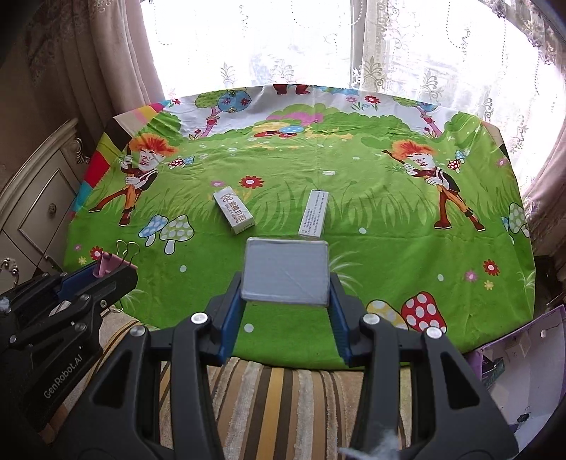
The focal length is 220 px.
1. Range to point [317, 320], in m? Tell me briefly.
Looking through the camera, point [317, 320] is about 0.20 metres away.
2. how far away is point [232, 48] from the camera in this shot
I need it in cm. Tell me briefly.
The distance between the lens and point [232, 48] is 48 centimetres.
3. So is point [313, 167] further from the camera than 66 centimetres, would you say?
Nope
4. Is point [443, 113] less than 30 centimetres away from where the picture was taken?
Nope
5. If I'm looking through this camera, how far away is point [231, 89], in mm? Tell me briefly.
The camera sees point [231, 89] at a depth of 553 millimetres.
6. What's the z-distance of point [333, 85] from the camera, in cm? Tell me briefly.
The estimated depth of point [333, 85] from the camera is 56 centimetres.
